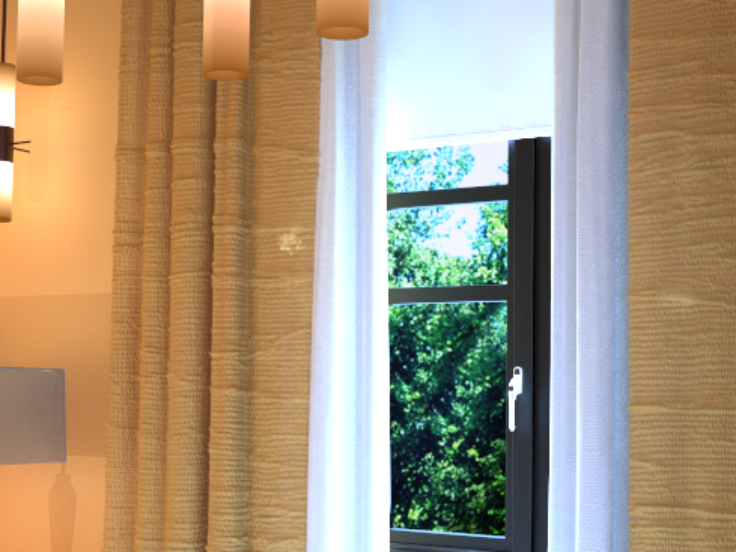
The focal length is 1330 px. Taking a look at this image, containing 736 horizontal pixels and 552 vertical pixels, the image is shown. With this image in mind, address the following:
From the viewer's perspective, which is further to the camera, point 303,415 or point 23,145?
point 23,145

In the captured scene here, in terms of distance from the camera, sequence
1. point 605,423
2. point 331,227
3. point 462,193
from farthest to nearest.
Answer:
point 462,193 → point 331,227 → point 605,423

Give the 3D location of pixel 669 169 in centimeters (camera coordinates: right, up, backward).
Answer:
(74, 26, -336)

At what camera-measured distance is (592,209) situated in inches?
135

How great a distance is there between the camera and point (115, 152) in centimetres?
447

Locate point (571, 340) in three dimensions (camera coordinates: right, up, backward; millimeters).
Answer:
(530, -170, -3518)

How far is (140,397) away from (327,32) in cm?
208

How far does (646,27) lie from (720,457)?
1.09 m

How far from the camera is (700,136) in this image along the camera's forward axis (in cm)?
332

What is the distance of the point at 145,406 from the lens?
13.2 feet

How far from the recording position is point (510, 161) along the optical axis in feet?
13.2

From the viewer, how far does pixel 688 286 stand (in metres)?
3.31

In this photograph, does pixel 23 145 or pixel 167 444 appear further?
pixel 23 145

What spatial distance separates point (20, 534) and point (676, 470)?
237 cm

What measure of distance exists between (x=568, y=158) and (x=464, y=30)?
0.73m

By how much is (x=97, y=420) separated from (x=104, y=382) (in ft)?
0.42

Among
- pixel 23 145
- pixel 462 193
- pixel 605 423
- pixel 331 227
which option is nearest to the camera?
pixel 605 423

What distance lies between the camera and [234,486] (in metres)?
3.87

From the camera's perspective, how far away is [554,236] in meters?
3.55

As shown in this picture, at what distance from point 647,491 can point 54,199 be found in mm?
2328

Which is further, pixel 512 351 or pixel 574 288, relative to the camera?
pixel 512 351

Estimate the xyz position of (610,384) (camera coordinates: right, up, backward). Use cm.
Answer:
(61, -27, -339)

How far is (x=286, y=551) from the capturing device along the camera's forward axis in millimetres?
3831
